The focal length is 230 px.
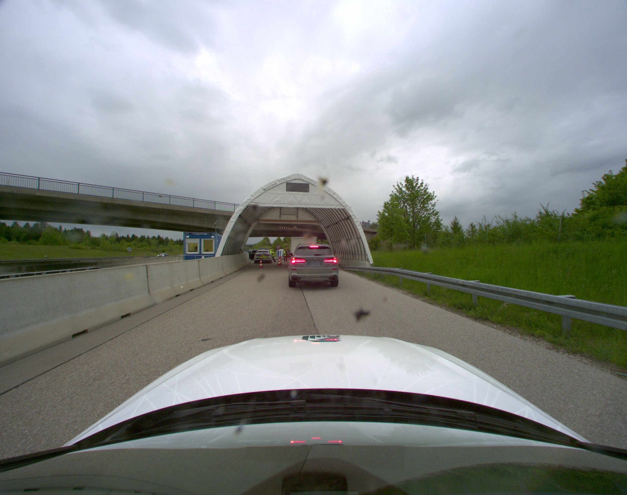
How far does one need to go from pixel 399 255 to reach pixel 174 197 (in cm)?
2582

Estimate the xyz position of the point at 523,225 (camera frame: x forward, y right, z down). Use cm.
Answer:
(1435, 1258, -127)

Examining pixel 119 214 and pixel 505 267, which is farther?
pixel 119 214

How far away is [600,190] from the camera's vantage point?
1324 centimetres

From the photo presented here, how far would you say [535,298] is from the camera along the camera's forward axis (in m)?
4.22

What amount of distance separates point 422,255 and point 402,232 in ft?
39.9

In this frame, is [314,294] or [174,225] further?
[174,225]

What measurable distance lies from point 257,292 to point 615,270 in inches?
375

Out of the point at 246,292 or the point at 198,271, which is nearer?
the point at 246,292

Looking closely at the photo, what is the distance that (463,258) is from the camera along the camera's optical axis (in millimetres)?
10495

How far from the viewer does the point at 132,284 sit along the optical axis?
599cm

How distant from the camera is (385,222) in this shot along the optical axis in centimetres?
2784

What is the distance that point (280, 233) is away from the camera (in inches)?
1718

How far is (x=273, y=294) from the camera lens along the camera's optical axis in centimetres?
777

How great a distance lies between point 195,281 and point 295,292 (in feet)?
14.6

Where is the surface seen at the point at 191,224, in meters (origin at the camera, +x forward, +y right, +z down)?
(30.24, -16.32, -2.70)

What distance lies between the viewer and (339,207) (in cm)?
1673

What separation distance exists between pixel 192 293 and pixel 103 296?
10.6 feet

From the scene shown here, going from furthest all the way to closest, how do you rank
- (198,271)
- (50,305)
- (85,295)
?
(198,271) → (85,295) → (50,305)

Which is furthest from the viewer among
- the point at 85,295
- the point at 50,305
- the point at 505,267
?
the point at 505,267

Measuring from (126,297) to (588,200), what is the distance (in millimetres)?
23342

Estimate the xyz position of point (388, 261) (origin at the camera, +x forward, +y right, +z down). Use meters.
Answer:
(15.29, 4.58, 0.97)

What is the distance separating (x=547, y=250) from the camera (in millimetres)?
7398
